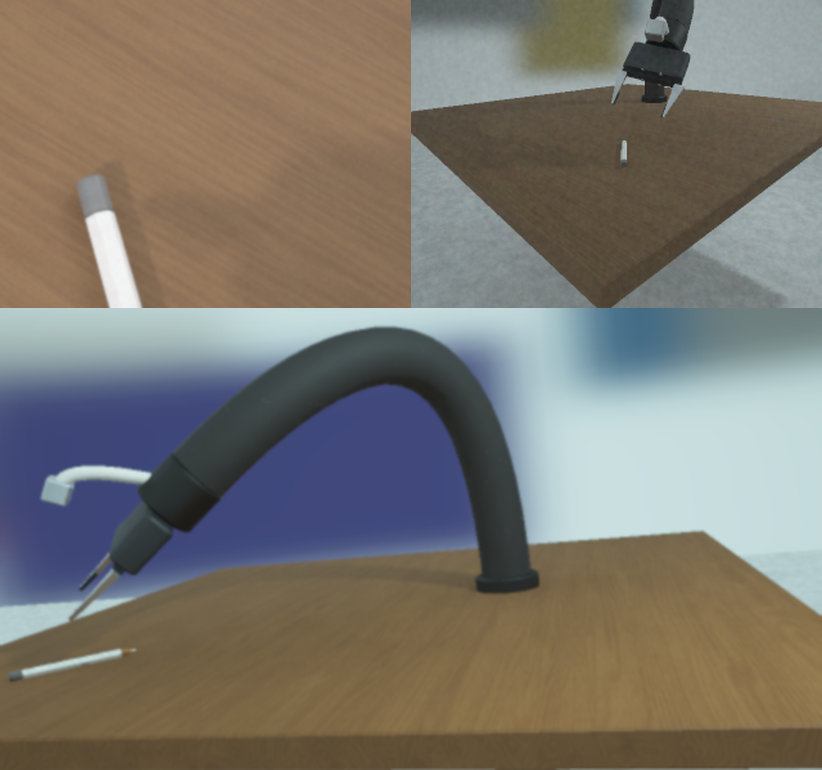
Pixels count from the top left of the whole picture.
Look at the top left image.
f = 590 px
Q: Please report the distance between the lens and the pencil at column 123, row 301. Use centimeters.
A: Roughly 17.9cm.
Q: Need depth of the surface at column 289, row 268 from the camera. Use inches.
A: That's 8.4in.
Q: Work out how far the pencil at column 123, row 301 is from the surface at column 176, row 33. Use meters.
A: It comes to 0.113m.
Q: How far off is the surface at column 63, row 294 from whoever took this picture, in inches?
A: Its depth is about 7.2in.
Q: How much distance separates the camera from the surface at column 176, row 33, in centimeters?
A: Roughly 24.1cm.
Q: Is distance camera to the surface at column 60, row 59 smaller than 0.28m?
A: Yes.
